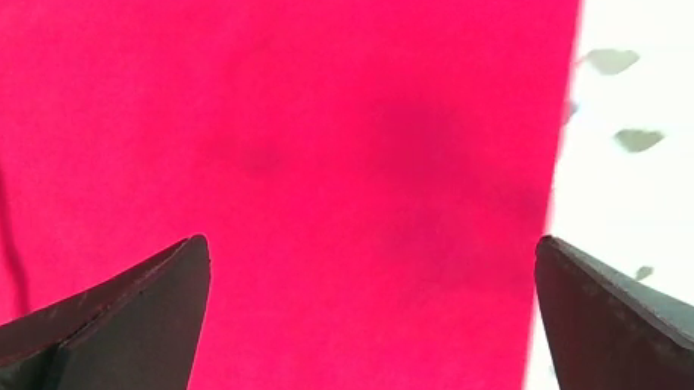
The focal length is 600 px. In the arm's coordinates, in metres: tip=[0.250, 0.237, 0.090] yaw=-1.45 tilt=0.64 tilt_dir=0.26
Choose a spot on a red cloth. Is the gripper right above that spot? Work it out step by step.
Red cloth: pixel (270, 31)
Spot straight below the gripper: (393, 177)
Error right in the image: about -0.044 m
Error up in the image: about 0.054 m
Image right, in the arm's axes = (cos(yaw), sin(yaw)) = (cos(-1.45), sin(-1.45)) = (0.121, -0.993)
Image up, in the arm's axes = (-sin(yaw), cos(yaw)) = (0.993, 0.121)
Move = error right * image right + error up * image up = -0.044 * (0.121, -0.993) + 0.054 * (0.993, 0.121) = (0.048, 0.050) m
Goal = tip + move = (0.250, 0.237) + (0.048, 0.050) = (0.298, 0.287) m
Distance to move = sqrt(0.048^2 + 0.050^2) = 0.069 m
Lined up (within 0.02 m)? 0.069 >= 0.02, so no
